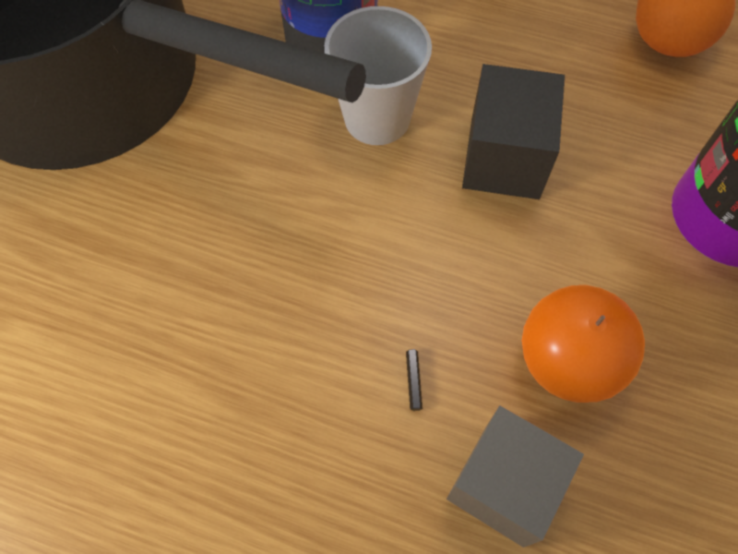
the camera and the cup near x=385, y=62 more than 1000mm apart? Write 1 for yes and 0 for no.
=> 0
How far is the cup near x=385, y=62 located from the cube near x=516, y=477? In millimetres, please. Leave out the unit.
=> 314
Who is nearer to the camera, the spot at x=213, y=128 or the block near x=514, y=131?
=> block near x=514, y=131
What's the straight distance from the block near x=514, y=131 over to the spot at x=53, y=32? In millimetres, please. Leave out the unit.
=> 388
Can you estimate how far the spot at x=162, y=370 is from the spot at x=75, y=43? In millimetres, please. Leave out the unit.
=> 211
